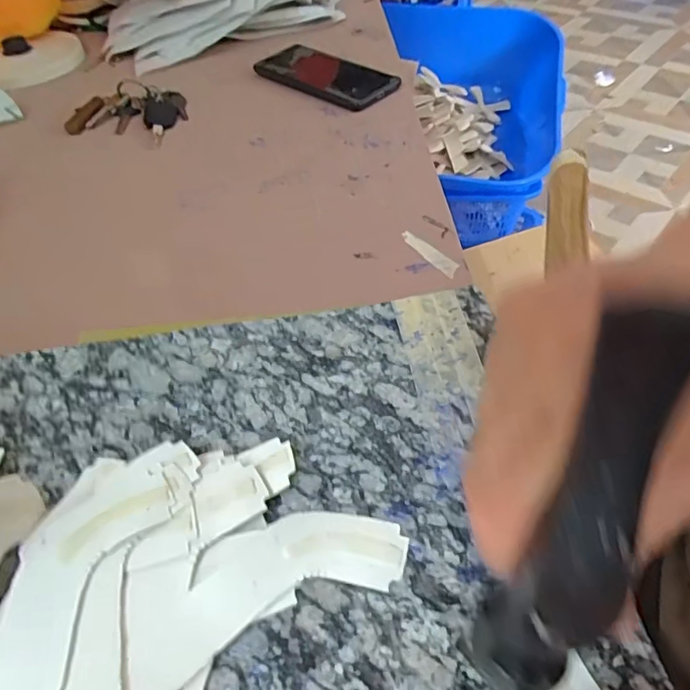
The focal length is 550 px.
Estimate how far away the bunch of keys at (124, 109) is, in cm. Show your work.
Edges: (74, 108), (188, 119)
Actual span ≈ 12.1 cm
Span in the image = √((188 − 74)² + (119 − 108)²) = 115 px
Depth = focal length × actual span / span in the image = 550 × 12.1 / 115 = 57.9 cm
